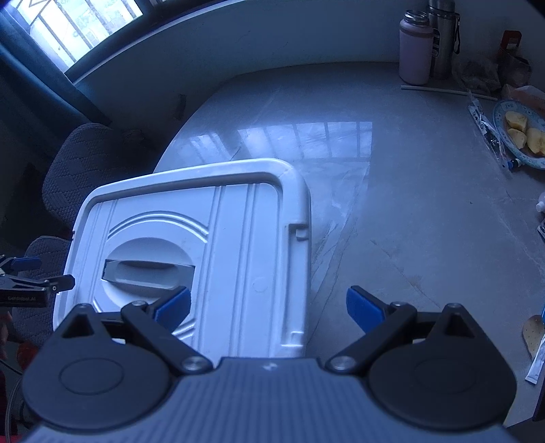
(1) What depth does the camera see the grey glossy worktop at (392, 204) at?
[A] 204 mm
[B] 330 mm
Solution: B
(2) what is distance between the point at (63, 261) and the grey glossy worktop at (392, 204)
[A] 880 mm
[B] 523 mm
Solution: A
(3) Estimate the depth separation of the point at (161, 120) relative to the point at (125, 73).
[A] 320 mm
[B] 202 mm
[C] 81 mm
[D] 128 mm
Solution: B
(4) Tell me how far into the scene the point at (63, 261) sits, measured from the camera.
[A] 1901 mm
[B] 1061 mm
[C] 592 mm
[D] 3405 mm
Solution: C
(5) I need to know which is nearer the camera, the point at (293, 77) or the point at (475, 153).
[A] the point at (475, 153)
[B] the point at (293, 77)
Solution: A
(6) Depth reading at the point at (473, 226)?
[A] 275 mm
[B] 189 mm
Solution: A
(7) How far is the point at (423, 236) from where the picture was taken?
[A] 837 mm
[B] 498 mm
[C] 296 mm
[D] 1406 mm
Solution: C
